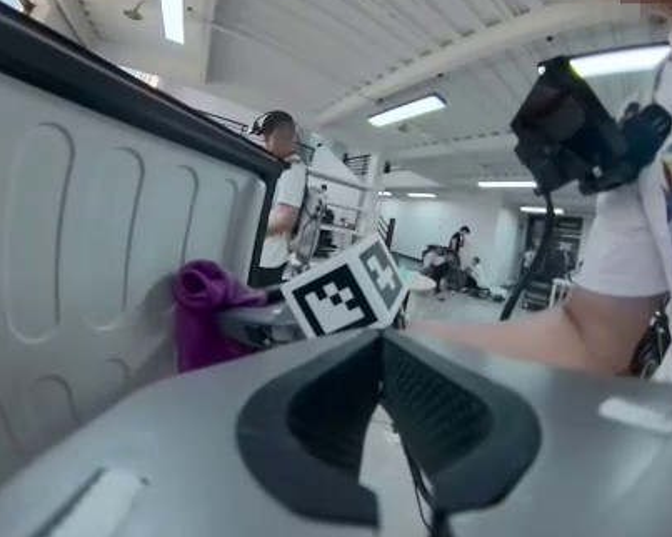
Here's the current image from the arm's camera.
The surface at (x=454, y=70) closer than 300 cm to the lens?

yes

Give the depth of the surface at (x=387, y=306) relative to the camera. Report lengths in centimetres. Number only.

19.6

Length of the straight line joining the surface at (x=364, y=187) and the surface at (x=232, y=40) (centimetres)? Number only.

289.3

